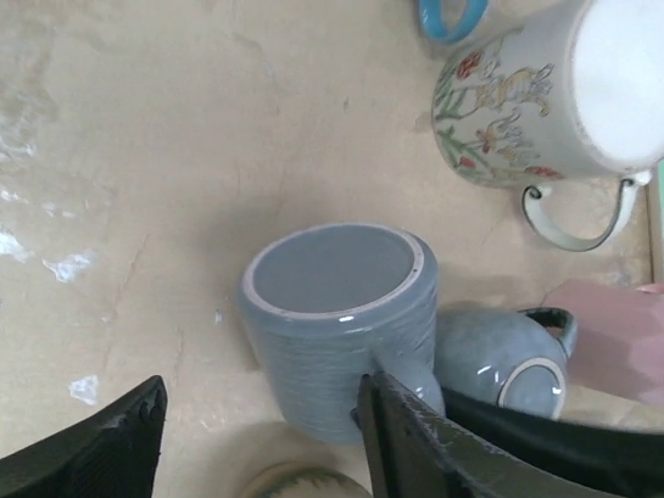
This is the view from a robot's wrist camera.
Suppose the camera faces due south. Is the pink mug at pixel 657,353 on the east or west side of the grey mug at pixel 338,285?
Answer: west
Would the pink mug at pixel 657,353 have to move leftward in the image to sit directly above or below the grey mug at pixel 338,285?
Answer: yes
